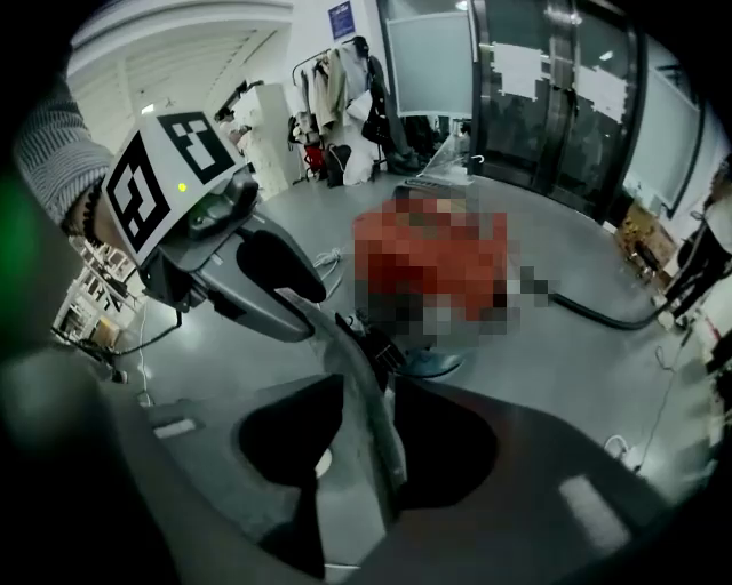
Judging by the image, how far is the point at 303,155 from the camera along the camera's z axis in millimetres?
1979

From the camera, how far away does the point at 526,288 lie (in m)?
0.603

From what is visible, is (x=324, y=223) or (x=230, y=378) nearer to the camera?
(x=230, y=378)

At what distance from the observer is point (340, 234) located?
3.326 feet

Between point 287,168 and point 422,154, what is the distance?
1.856 m

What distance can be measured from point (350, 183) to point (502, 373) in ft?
6.246

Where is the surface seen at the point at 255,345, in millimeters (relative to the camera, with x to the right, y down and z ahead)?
(-443, 224, 598)

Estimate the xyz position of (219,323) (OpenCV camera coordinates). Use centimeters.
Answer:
(-72.4, 16.9, 68.2)

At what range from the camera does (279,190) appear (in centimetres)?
235.6

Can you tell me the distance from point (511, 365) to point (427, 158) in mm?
2218

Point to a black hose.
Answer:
(604, 319)

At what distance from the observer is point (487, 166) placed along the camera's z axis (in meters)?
1.454

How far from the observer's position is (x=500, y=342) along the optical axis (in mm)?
497

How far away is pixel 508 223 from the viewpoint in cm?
92.7

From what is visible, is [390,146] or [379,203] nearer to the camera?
[379,203]

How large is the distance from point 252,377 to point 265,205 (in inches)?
74.61

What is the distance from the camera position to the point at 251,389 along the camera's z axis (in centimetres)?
49.1

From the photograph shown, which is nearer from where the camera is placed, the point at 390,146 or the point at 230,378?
the point at 230,378
